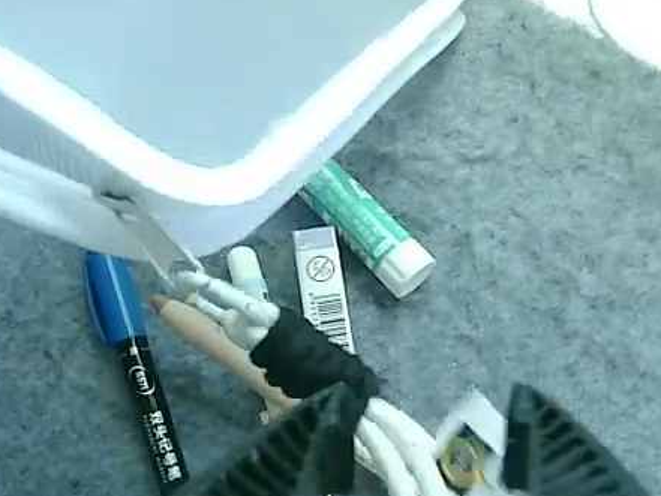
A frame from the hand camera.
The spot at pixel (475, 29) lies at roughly 11.8 in from the camera.
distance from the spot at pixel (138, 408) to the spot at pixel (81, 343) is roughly 1.5 in
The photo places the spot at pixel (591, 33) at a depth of 11.7 in.
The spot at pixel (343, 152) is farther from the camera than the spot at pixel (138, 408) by 1.8 in.
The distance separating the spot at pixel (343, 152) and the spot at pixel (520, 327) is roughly 4.0 in.
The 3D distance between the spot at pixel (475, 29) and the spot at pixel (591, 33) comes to 2.0 in.
